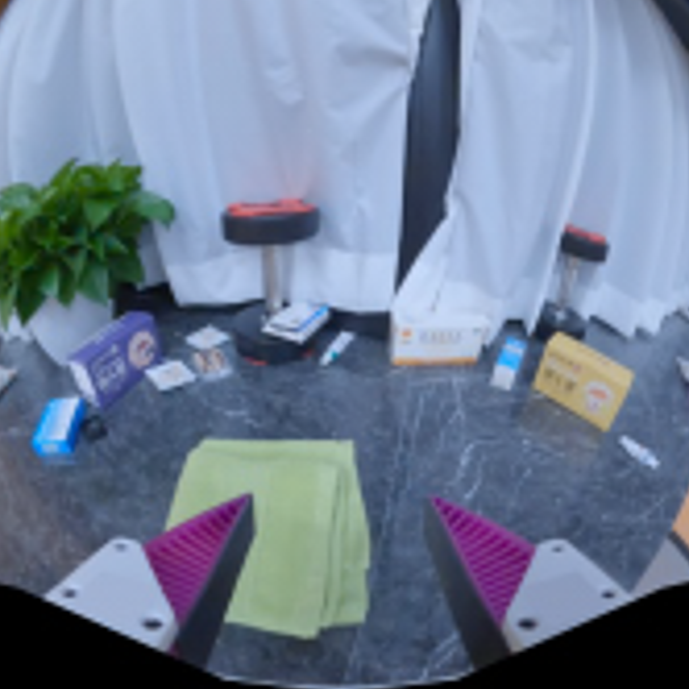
The spot at (558, 242) further away than the spot at (624, 259)?
A: No
B: Yes
=> A
The spot at (491, 280) further away than the spot at (508, 417)?
A: Yes
B: No
=> A
The spot at (500, 479) further away than the spot at (612, 363)?
A: No
B: Yes
=> A
In this photo, does the spot at (89, 579) lie less than 2 inches from the point the shot was taken from?
A: No
B: Yes
=> A
How far off is the spot at (500, 479) from the spot at (89, 579)?
A: 3.9 inches
B: 8.5 inches
C: 18.3 inches
D: 1.8 inches
=> C
